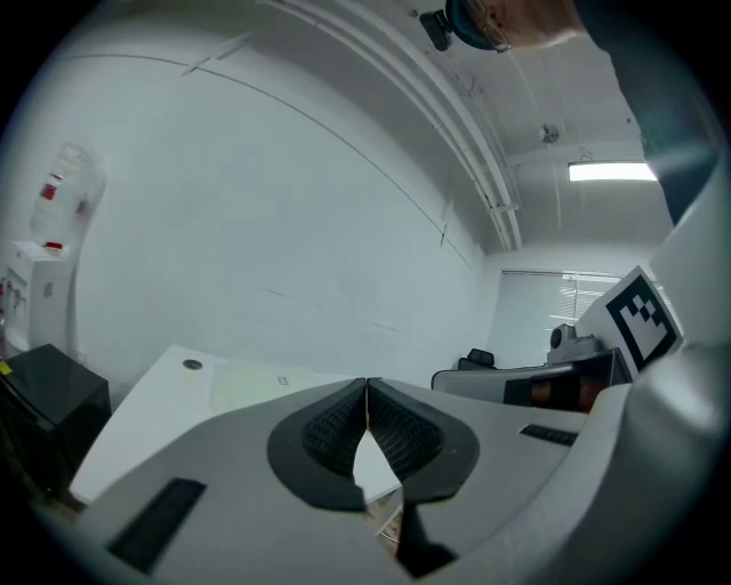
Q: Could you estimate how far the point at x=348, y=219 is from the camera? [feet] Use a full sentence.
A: The point at x=348, y=219 lies at roughly 3.4 feet from the camera.
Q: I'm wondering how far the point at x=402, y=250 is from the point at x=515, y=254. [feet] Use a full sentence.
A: The actual distance between the point at x=515, y=254 and the point at x=402, y=250 is close to 7.1 feet.
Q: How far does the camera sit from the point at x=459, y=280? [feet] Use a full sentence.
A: Looking through the camera, the point at x=459, y=280 is about 6.5 feet away.
